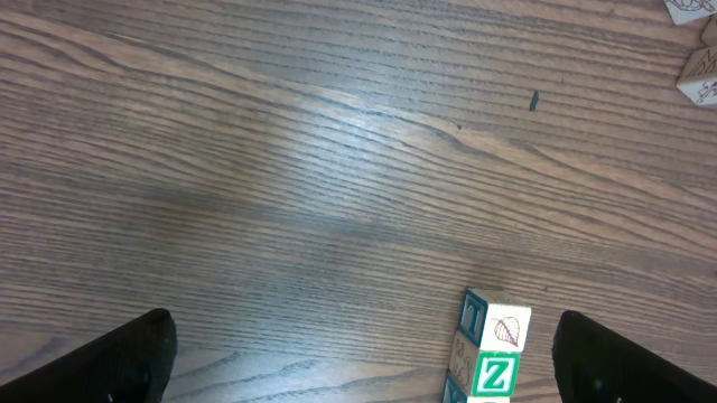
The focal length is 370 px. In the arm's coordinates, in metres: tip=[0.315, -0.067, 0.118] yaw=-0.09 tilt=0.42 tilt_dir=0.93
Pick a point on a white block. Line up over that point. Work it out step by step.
White block: at (698, 77)
Spot straight below the gripper: (310, 236)
Offset right in the image ≈ 0.266 m
Offset up in the image ≈ 0.107 m
Image right, in the arm's axes = (cos(yaw), sin(yaw)) = (cos(-0.09), sin(-0.09)) = (0.996, -0.090)
Image up, in the arm's axes = (-sin(yaw), cos(yaw)) = (0.090, 0.996)
Move = offset right · image right + offset up · image up = 0.266 · (0.996, -0.090) + 0.107 · (0.090, 0.996) = (0.275, 0.083) m
New position = tip + move = (0.315, -0.067) + (0.275, 0.083) = (0.590, 0.016) m
Distance to move = √(0.275² + 0.083²) = 0.287 m
Lined up already (within 0.02 m)? 0.287 ≥ 0.02, so no
